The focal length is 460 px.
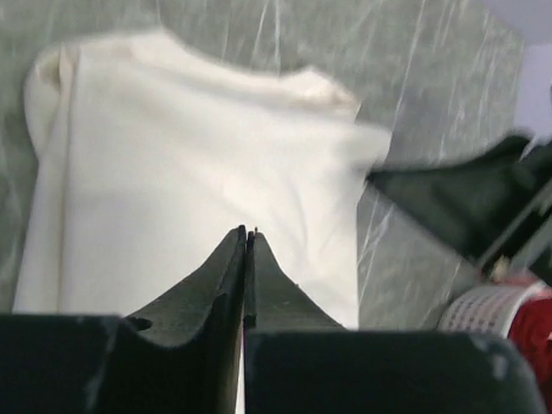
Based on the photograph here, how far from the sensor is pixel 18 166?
0.714 feet

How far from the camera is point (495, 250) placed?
0.286m

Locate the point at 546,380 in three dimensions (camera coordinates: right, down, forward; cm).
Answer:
(31.3, 20.0, 54.6)

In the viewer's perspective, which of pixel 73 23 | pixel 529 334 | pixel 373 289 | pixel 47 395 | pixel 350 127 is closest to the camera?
pixel 47 395

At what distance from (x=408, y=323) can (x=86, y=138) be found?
1.450 ft

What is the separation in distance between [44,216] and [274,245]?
6.29 inches

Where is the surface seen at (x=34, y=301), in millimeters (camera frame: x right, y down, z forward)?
(-123, 48, 233)

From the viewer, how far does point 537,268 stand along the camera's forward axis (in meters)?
0.306

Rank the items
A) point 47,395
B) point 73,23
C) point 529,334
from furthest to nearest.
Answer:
point 529,334
point 73,23
point 47,395

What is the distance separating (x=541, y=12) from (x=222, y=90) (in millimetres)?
514

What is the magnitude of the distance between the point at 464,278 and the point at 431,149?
0.763 ft

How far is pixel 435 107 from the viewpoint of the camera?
0.525 metres

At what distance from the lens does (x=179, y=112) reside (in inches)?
10.81

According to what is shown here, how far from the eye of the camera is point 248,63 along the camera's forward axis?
12.30 inches

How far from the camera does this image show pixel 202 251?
0.292 metres

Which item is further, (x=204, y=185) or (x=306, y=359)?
(x=204, y=185)

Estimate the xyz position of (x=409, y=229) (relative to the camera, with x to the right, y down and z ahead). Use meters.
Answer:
(0.150, 0.025, 0.522)

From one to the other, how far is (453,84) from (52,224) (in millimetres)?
481

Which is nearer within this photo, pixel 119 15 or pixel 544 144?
pixel 119 15

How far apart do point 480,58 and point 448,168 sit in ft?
1.243

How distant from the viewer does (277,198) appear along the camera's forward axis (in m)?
0.333

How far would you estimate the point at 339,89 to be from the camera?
38.1 cm

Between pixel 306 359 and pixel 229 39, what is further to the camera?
pixel 229 39
